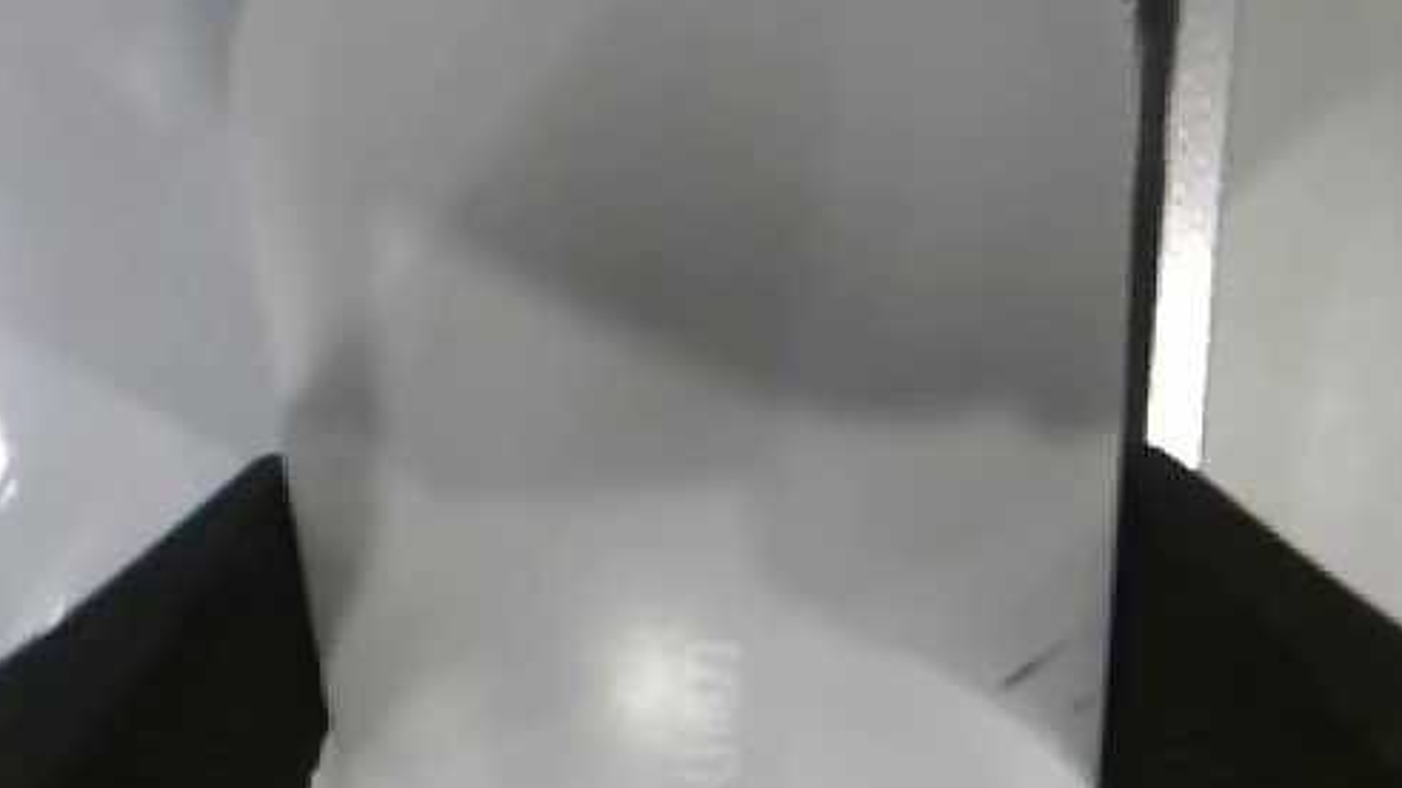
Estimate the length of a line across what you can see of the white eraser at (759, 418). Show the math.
True size ≈ 6.0 cm
Edge pixels: (298, 418), (1115, 418)
Apparent size = 1115 − 298 = 817 px
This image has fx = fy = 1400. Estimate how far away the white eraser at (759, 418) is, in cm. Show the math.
Distance = focal length × true size / apparent size = 1400 × 6.0 / 817 = 10.3 cm
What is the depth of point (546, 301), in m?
0.101
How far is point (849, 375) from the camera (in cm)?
10.2
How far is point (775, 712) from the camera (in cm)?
11.0
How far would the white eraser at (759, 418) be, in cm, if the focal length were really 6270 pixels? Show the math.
Distance = focal length × true size / apparent size = 6270 × 6.0 / 817 = 46.0 cm
